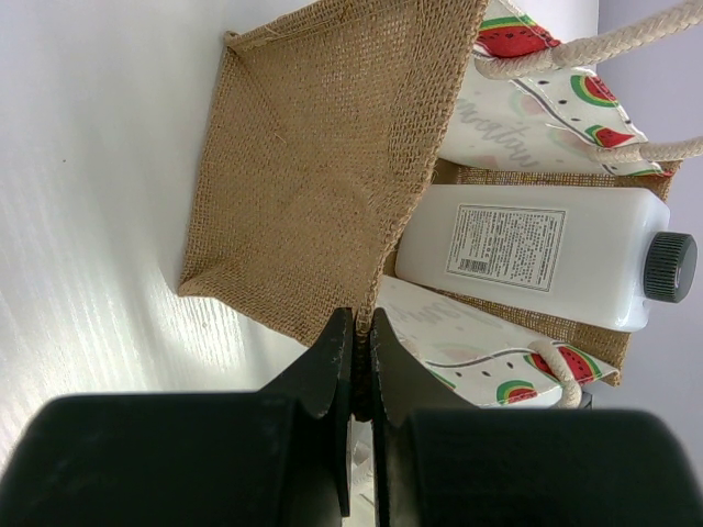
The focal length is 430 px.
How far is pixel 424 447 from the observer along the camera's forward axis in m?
0.03

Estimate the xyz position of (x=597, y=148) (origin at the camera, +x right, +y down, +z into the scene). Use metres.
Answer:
(0.131, -0.063, 0.232)

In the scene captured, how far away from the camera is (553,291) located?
0.797 feet

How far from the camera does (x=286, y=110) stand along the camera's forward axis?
0.18 meters

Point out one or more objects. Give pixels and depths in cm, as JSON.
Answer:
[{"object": "dark grey cap", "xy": [669, 267], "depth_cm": 21.0}]

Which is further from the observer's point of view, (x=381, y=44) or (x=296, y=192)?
(x=296, y=192)

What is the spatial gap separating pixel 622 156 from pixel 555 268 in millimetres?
69

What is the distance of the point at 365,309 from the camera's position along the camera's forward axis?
129mm

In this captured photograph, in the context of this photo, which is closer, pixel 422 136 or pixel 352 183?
pixel 422 136

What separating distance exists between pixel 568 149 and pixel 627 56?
1.310ft

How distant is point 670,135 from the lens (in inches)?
20.16

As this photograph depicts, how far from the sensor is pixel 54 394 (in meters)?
0.20

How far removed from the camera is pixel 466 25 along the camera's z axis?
0.12m

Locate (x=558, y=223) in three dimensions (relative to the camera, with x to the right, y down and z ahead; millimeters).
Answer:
(116, -24, 247)

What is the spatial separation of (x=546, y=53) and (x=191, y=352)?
0.22 m

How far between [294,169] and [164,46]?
0.10 metres

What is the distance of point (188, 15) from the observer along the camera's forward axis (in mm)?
206

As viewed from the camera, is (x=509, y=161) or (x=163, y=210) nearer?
(x=163, y=210)
